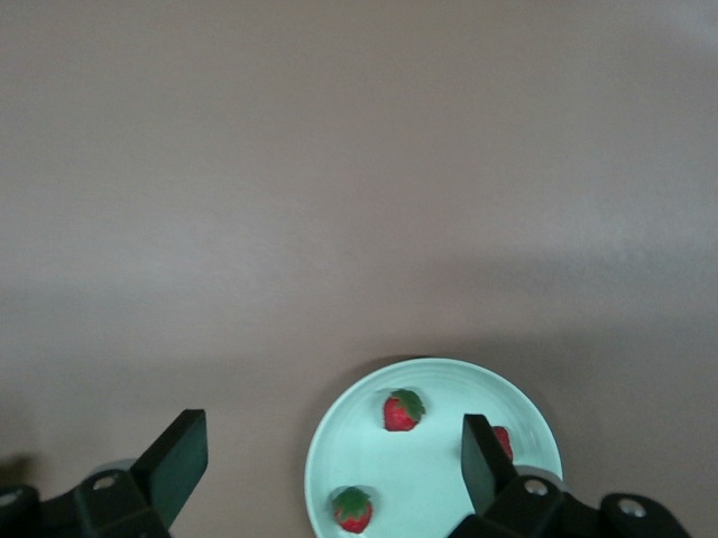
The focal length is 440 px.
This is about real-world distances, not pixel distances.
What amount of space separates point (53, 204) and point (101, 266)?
0.067 m

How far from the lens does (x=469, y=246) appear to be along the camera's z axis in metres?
0.359

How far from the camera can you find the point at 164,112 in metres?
0.365

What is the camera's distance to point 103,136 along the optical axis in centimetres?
36.6

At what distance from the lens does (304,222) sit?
1.191 ft

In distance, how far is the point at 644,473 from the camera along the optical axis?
357mm

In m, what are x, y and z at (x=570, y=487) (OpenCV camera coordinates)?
(0.173, 0.178, 0.359)

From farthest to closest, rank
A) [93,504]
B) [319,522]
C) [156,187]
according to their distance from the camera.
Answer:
[156,187], [319,522], [93,504]

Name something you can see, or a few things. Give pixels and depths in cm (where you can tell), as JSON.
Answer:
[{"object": "plate", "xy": [370, 448], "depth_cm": 36.1}, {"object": "strawberries", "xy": [503, 439]}]

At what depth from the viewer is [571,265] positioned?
14.04 inches

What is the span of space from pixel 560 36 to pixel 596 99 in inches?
2.34

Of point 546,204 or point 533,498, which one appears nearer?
point 533,498

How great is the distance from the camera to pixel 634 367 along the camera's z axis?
0.356 meters

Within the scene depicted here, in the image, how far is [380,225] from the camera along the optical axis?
361 mm

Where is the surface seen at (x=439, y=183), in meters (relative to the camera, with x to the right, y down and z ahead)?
(0.063, -0.075, 0.359)

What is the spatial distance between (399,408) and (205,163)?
25.5cm

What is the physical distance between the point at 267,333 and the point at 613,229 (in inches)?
11.77
